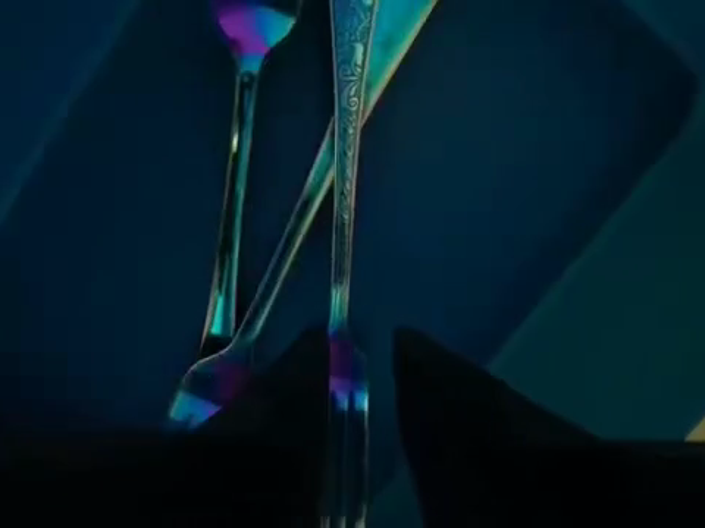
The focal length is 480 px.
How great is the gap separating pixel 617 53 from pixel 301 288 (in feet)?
0.43

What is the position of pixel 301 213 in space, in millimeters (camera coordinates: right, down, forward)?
(-17, -17, 156)

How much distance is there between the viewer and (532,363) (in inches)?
6.59

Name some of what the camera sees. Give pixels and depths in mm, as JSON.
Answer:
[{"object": "teal fork", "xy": [344, 176], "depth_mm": 150}]

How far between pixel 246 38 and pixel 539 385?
142mm

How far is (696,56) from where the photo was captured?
0.16 meters

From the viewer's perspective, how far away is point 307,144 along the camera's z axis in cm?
15.2

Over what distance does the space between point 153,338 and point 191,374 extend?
0.71 inches

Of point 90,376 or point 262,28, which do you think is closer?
point 262,28

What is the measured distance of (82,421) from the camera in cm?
16.2

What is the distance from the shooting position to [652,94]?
0.16 metres

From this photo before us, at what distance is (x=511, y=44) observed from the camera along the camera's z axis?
0.509 ft

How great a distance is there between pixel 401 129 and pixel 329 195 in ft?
0.10

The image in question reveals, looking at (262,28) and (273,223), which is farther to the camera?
(273,223)

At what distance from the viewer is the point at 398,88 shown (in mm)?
153

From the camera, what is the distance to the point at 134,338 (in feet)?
0.52

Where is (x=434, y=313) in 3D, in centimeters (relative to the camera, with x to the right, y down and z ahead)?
(2.9, 1.7, 17.1)

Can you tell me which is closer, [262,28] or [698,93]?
[262,28]
